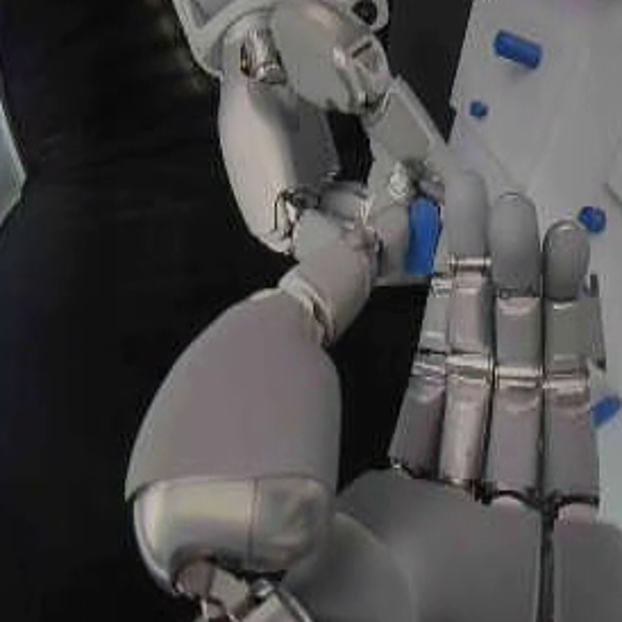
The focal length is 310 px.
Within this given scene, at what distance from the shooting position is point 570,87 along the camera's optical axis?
13.3 centimetres

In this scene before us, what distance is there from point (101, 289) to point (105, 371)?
0.898 feet

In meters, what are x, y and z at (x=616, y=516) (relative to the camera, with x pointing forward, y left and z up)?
(0.112, -0.184, -0.111)

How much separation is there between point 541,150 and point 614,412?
0.516ft

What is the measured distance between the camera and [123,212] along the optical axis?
113.0 cm

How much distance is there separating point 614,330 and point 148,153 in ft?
5.43

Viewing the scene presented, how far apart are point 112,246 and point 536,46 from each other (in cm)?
127.0

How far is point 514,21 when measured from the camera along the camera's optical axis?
6.60 inches

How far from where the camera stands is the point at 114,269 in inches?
38.58

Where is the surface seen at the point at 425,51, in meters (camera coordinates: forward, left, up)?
(0.358, -0.152, 0.303)

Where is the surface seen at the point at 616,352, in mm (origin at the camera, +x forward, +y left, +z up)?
(121, -179, -23)

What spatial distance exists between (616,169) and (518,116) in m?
0.10

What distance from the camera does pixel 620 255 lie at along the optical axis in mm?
115

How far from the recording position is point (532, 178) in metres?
0.19

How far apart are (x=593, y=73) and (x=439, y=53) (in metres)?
0.26

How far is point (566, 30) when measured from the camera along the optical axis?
0.412 ft

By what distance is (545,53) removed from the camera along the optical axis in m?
0.14

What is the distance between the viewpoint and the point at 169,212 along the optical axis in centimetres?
111.6
